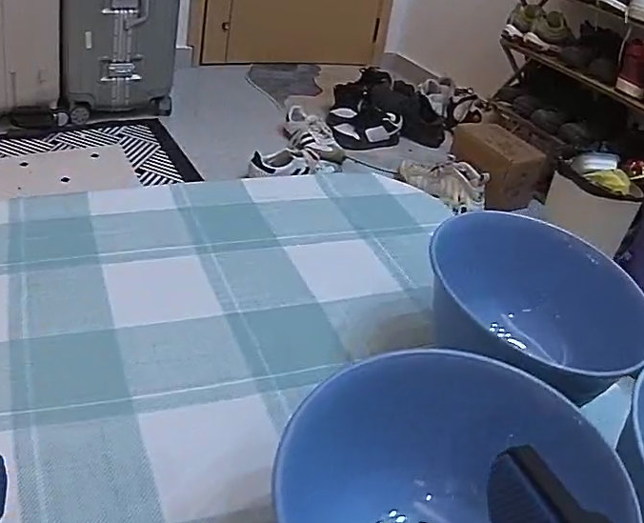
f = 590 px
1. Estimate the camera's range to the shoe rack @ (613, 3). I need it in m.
About 1.703 m
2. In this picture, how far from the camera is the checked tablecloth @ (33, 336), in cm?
About 43.8 cm
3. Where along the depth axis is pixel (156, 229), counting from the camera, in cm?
About 59.7 cm
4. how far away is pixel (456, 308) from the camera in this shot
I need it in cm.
About 40.2 cm
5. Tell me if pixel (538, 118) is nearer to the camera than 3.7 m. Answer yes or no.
Yes
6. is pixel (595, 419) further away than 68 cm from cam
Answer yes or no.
No
